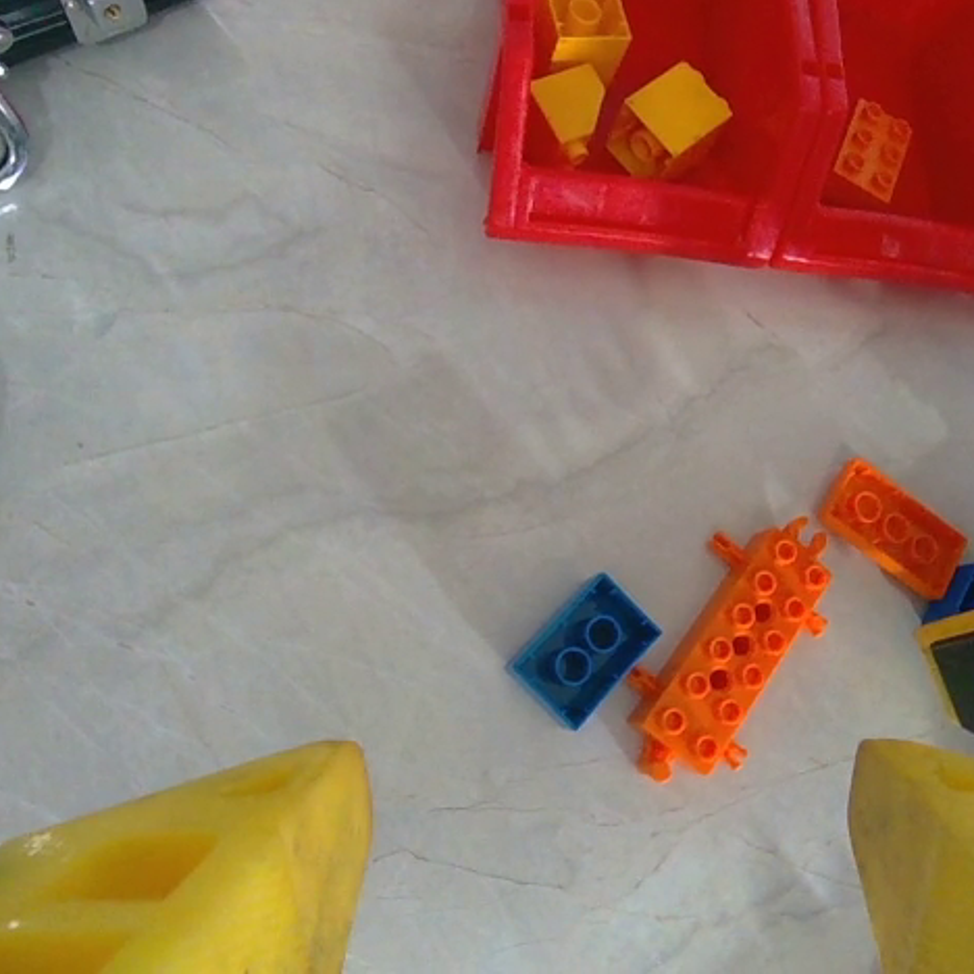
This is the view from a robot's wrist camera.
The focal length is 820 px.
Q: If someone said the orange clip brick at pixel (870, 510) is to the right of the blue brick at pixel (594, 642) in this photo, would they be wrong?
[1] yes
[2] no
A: [2] no
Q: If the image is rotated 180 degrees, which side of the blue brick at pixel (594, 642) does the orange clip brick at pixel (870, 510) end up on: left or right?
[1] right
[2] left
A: [2] left
